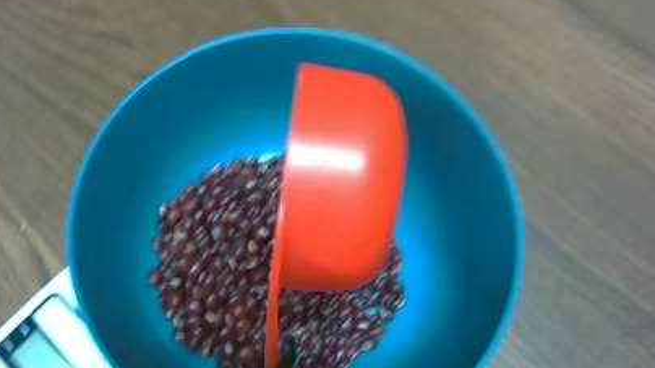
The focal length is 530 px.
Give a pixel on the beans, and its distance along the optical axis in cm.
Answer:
[203, 260], 23.5 cm

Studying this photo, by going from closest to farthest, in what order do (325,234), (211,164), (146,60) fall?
(325,234) < (211,164) < (146,60)

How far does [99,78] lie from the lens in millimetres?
333

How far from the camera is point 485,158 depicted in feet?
0.70

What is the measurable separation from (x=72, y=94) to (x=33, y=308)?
0.14 metres

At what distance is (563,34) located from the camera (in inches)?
15.12

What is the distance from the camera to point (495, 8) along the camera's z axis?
0.39 m

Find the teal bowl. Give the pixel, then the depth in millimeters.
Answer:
(122, 154), 216 millimeters

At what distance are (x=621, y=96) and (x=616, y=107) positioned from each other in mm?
10

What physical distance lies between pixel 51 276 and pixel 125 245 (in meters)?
0.09

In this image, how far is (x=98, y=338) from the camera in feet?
0.56

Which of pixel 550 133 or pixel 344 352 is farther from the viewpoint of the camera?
pixel 550 133

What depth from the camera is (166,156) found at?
0.796 ft

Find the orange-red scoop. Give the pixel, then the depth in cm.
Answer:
(333, 171), 13.5 cm

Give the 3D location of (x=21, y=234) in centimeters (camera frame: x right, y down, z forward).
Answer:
(-17.4, 2.8, 28.4)

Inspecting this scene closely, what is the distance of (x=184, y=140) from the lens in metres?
0.25

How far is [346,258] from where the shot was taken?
139 mm

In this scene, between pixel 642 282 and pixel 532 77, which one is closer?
pixel 642 282

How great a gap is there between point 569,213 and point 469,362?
0.18m

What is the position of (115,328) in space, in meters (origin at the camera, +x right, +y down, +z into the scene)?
(-0.079, 0.054, 0.188)
